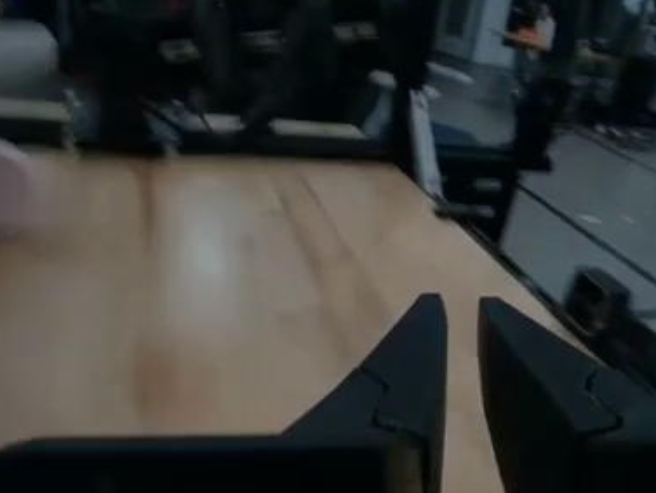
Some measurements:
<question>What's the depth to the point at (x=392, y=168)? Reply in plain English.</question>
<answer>The camera is 84.4 centimeters from the point at (x=392, y=168).</answer>
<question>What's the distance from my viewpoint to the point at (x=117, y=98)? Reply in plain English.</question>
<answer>Depth: 71.6 centimeters.</answer>
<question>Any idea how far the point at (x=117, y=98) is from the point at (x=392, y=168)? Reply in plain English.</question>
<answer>I'd say 37.7 centimeters.</answer>
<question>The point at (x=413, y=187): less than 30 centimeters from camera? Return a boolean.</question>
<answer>False</answer>
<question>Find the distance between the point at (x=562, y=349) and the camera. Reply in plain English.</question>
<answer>7.7 centimeters or so.</answer>
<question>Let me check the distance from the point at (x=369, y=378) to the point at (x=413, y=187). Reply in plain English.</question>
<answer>Around 72.7 centimeters, point to point.</answer>
